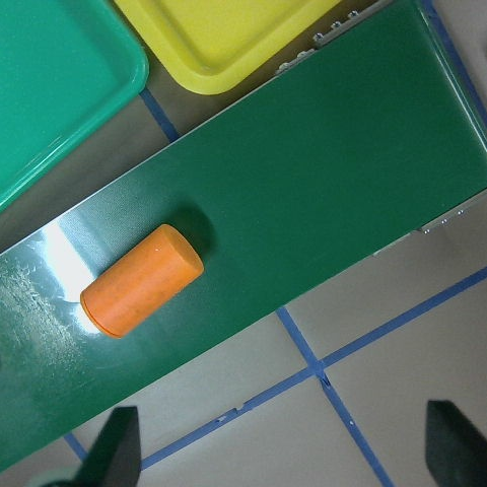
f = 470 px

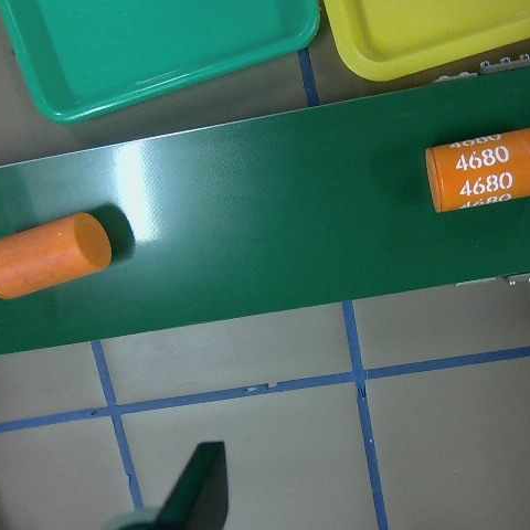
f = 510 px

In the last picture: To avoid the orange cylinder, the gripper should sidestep right.
